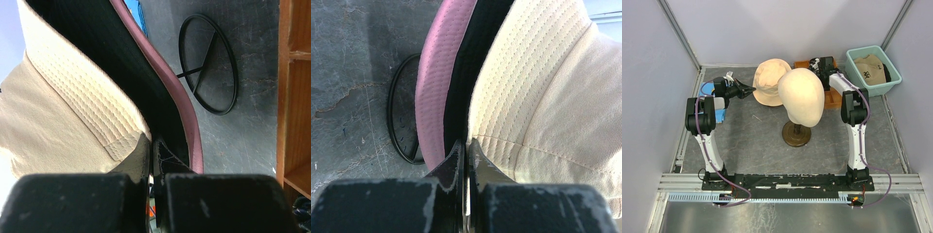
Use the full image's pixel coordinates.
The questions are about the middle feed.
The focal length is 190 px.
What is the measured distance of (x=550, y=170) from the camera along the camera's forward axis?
0.621 ft

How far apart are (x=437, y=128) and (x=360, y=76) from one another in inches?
3.07

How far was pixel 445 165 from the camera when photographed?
0.298ft

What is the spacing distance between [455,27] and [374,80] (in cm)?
8.8

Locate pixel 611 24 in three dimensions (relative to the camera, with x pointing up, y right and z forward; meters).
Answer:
(0.341, 0.531, 0.701)

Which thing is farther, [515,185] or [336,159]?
[336,159]

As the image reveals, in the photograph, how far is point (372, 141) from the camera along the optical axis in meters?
0.173

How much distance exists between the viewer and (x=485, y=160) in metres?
0.097

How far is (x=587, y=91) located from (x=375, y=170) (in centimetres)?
22.7

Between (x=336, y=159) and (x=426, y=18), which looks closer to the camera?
(x=336, y=159)

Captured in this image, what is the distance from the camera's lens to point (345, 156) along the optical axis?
14.8 centimetres

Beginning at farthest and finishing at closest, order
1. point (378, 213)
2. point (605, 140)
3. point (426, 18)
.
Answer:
point (426, 18) → point (605, 140) → point (378, 213)

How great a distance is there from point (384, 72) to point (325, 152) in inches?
3.36

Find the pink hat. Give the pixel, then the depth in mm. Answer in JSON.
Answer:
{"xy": [432, 83], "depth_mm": 143}

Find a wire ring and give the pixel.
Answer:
(390, 116)

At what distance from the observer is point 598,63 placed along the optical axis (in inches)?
7.86

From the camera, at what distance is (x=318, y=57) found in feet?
0.410

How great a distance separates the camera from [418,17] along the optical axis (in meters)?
0.225

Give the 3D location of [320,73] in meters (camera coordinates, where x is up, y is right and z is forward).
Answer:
(0.029, -0.101, 0.127)
